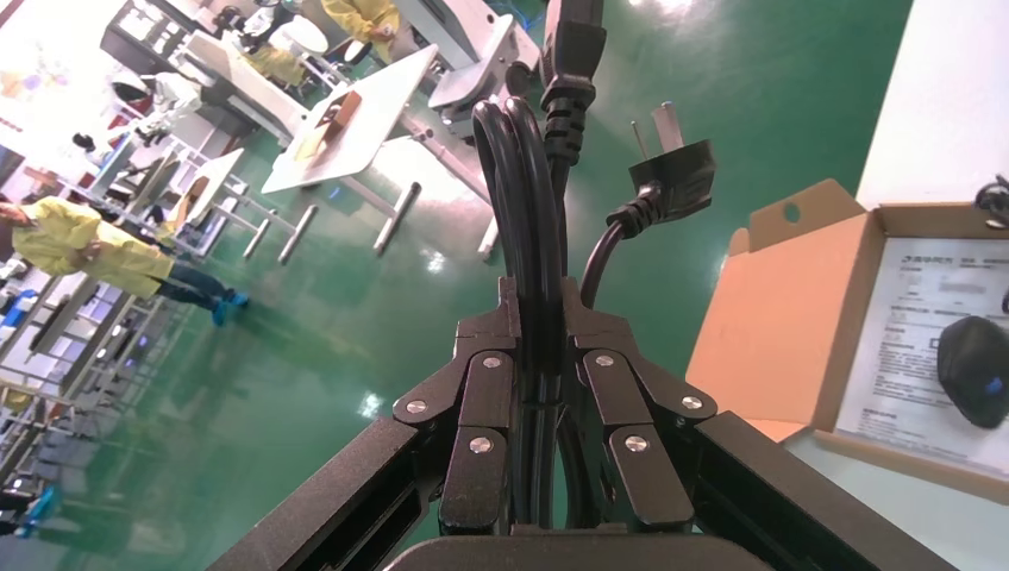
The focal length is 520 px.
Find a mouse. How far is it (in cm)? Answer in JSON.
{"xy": [972, 362], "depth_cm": 39.6}
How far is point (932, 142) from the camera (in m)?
0.548
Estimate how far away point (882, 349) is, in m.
0.486
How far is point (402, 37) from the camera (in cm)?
287.5
